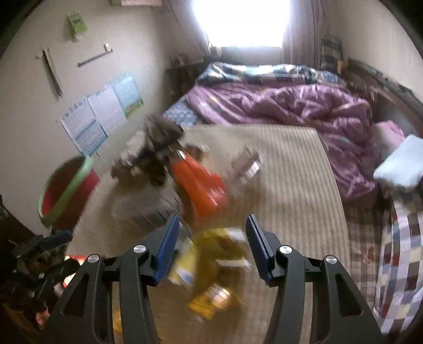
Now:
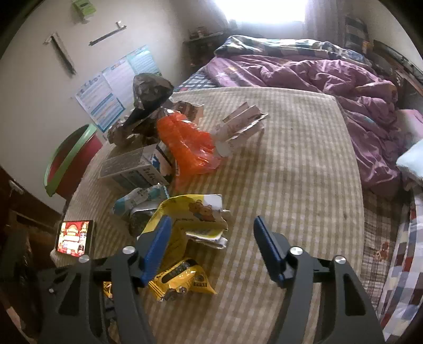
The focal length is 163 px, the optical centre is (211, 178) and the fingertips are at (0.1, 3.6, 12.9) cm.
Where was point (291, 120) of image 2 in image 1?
[282, 158]
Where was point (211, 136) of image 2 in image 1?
[221, 178]
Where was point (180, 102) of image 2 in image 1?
[187, 144]
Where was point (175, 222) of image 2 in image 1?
[207, 255]
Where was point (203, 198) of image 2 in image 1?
[226, 232]
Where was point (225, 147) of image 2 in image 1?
[233, 187]
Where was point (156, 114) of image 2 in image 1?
[165, 155]
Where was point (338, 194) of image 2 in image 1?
[325, 216]
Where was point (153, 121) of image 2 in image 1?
[162, 161]
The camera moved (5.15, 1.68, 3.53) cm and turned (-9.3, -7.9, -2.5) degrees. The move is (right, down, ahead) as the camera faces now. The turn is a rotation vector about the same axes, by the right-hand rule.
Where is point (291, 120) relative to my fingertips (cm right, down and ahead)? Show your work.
Same point in image 1: (282, 158)
Lens distortion: too large to triangulate
Estimated depth ≈ 23.6 cm
Right of the camera ≈ 13.2 cm
Down from the camera ≈ -9.7 cm
From the fingertips = (right, down, depth) − fingertips = (13.2, -9.7, 23.6) − (0.1, 3.6, 12.9) = (13.1, -13.3, 10.7) cm
Is that point where the fingertips would close? no
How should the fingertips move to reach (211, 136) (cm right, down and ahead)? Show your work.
Same point in image 1: (221, 178)
Lens distortion: small
Without the rotation = (221, 178) rotated by (9.3, 7.9, 2.5) degrees = (245, 152)
Parallax in x = 245 − 211 = 34 px
Pixels from centre = 245 − 211 = 34 px
Depth = (focal length × move right − pixels from centre × move ahead) / parallax = (163 × 5.15 − 34 × 3.53) / 34 = (839.45 − 120.02) / 34 = 719.43 / 34 = 21.2 cm
Right of the camera ≈ 0.0 cm
Down from the camera ≈ -5.6 cm
From the fingertips = (right, down, depth) − fingertips = (0.0, -5.6, 21.2) − (0.1, 3.6, 12.9) = (-0.1, -9.2, 8.3) cm
Is that point where the fingertips would close? no
